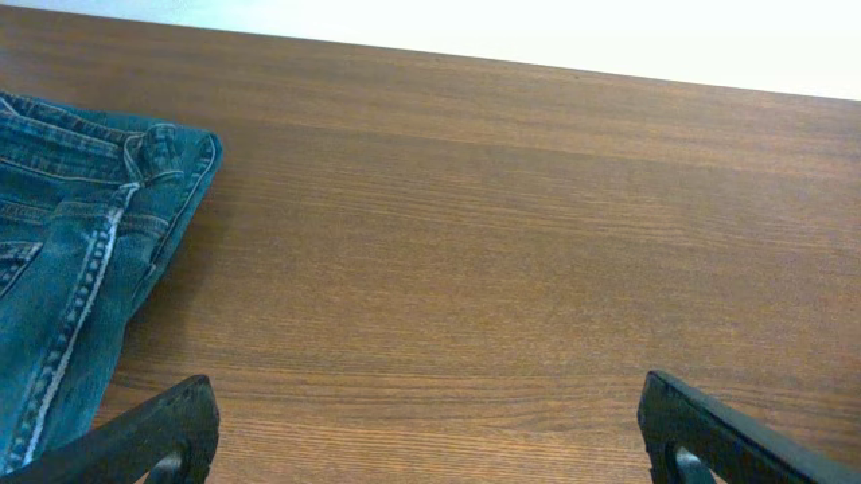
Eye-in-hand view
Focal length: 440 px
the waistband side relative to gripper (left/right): Left
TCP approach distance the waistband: 10.3 inches
